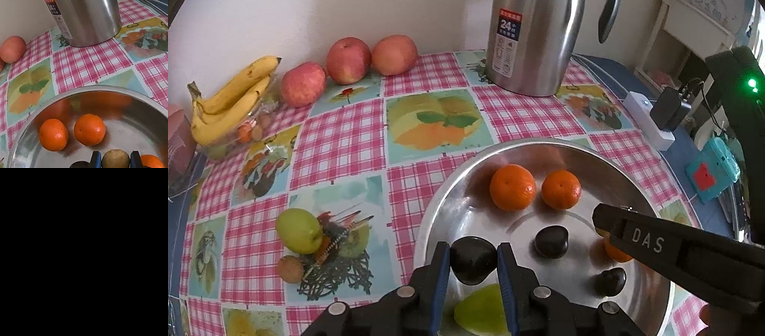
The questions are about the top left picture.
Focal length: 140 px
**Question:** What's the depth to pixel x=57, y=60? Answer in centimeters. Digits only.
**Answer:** 27.8

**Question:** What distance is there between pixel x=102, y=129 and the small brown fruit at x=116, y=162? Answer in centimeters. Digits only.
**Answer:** 4.8

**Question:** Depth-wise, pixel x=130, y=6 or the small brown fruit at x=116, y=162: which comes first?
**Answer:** small brown fruit at x=116, y=162

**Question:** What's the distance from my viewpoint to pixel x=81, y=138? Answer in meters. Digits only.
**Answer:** 0.149

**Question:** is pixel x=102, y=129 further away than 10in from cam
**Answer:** No

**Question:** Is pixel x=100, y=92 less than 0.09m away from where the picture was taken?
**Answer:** No

